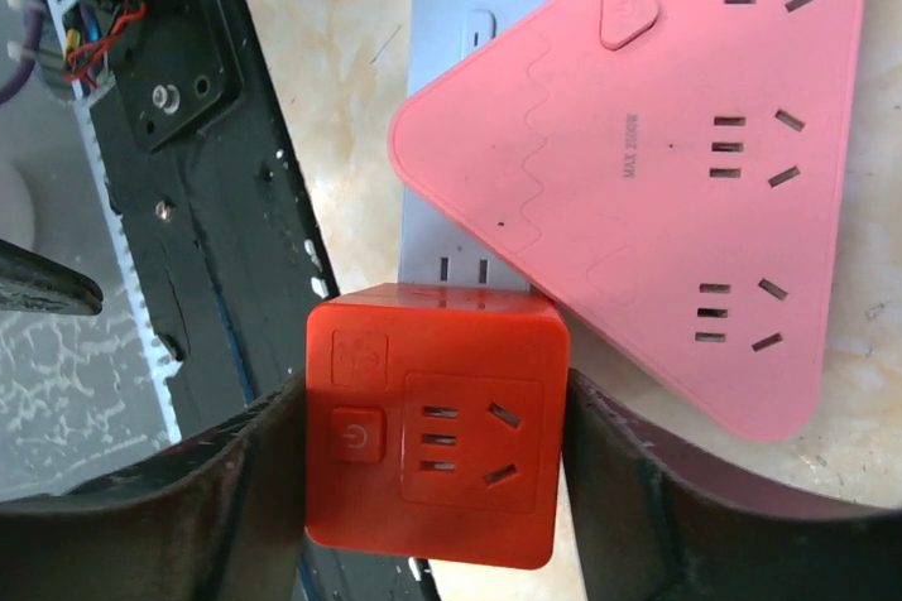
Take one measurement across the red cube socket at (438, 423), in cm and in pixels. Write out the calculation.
Physical size ≈ 5.6 cm
Endpoints: (308, 413), (560, 433)
Apparent size = √((560 − 308)² + (433 − 413)²) = 253 px
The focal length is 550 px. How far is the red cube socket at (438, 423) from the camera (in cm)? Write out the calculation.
Depth = focal length × physical size ÷ apparent size = 550 × 5.6 ÷ 253 = 12.2 cm
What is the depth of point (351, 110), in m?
0.23
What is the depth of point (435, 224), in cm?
17.5
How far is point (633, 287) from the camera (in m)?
0.14
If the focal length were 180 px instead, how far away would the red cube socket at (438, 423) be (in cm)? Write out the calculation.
Depth = focal length × physical size ÷ apparent size = 180 × 5.6 ÷ 253 = 4.0 cm
